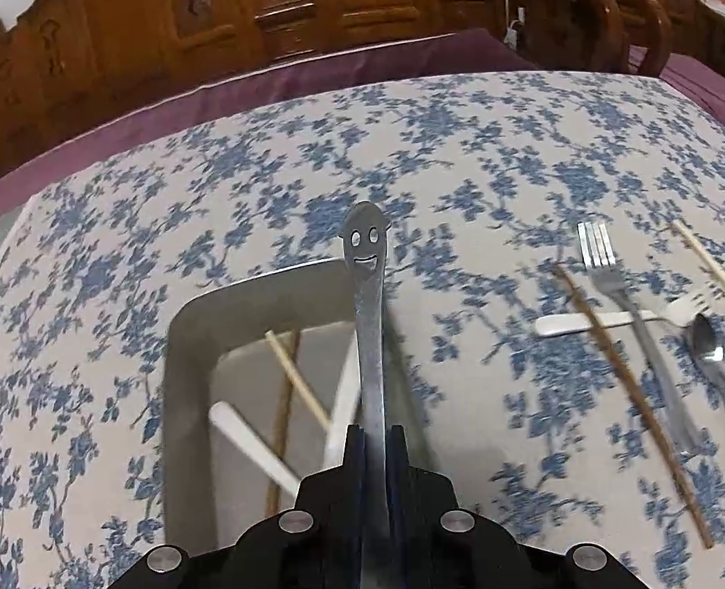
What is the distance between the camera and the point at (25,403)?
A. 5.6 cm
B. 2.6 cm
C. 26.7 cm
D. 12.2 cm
C.

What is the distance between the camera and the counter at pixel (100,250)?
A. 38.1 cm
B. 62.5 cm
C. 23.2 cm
A.

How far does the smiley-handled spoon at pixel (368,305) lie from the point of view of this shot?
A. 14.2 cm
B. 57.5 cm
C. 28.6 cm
A.

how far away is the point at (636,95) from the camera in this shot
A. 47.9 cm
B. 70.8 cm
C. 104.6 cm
A.

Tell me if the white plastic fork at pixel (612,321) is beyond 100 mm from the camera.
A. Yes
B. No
A.

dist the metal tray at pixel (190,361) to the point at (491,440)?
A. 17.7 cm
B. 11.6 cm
A.

